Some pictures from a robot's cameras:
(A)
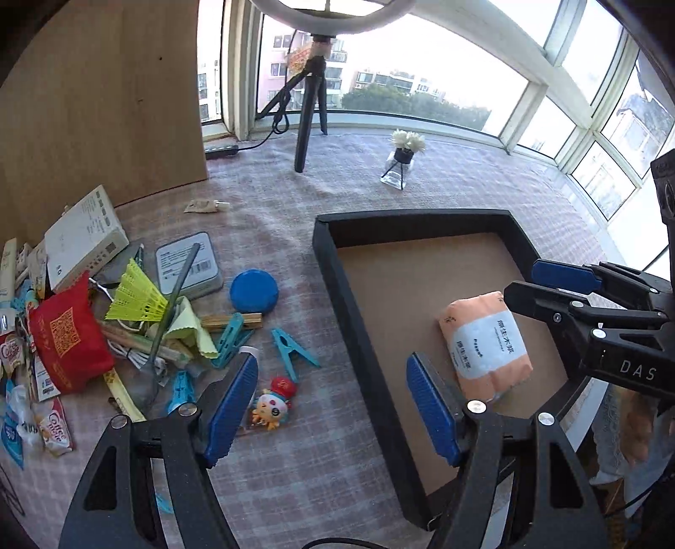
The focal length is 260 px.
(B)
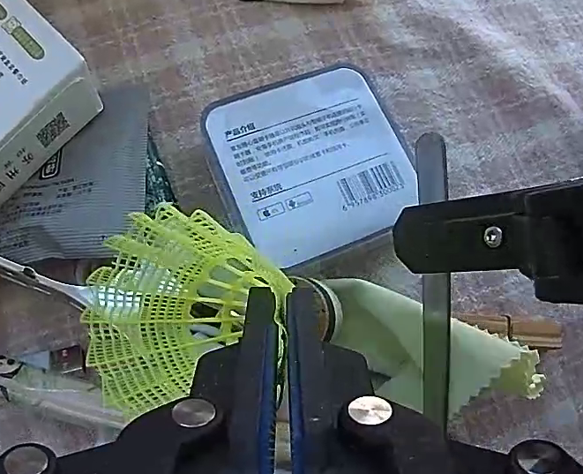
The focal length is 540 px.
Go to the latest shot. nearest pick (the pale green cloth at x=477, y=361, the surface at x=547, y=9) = The pale green cloth at x=477, y=361
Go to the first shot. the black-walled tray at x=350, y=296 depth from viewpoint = 22.7 cm
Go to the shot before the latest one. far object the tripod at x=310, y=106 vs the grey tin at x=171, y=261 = The tripod
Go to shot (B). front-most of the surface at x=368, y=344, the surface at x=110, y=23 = The surface at x=368, y=344
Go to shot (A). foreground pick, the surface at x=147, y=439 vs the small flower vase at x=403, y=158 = The surface at x=147, y=439
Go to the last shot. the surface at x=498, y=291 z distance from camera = 20.8 cm
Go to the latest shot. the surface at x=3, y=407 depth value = 17.6 cm
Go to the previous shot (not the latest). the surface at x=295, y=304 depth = 26.2 cm
